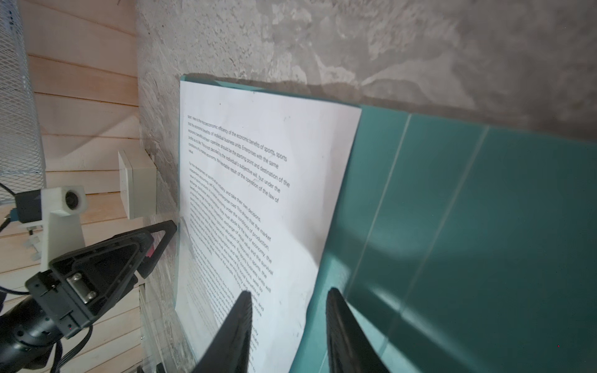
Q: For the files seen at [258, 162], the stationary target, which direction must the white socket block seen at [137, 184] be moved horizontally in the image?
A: Right
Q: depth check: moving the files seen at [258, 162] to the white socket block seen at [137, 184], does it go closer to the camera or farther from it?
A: Farther
